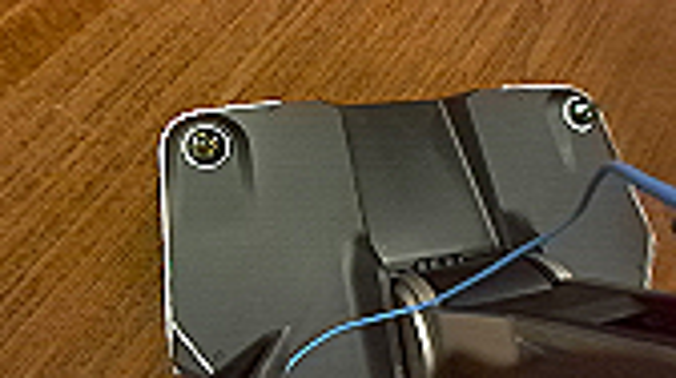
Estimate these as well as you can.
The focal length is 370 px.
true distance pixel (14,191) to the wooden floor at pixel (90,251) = 16.8 cm
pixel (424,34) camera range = 87.6 cm
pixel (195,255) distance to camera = 40.4 cm
